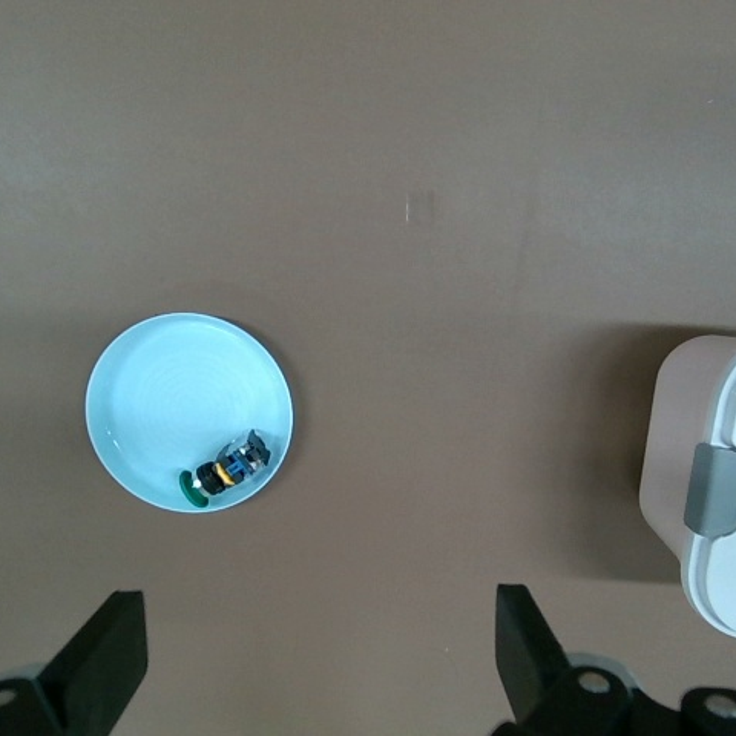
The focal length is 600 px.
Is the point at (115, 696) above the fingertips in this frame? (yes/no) No.
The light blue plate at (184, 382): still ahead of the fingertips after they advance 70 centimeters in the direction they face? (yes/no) No.
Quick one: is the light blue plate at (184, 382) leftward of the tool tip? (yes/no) Yes.
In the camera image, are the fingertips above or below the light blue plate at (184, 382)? Below.
